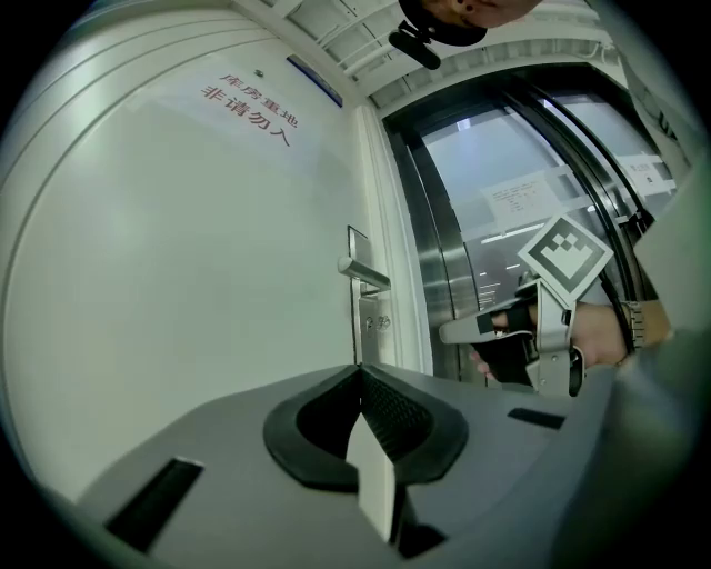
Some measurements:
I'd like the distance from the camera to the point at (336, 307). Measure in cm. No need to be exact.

27

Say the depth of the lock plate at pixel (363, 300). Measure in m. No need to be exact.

0.31

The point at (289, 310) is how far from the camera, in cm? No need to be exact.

20

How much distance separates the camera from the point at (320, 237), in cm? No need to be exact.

27

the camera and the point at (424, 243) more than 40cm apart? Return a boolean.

true

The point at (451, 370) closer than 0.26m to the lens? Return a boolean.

false

